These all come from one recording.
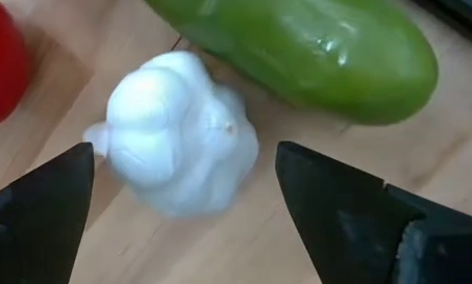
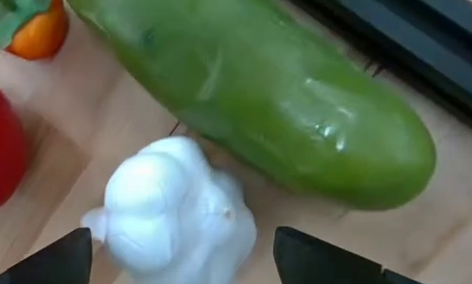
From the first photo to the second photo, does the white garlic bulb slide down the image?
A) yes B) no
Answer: A) yes
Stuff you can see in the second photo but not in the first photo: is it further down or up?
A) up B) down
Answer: A) up
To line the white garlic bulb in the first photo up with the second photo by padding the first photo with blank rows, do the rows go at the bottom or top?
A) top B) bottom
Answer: A) top
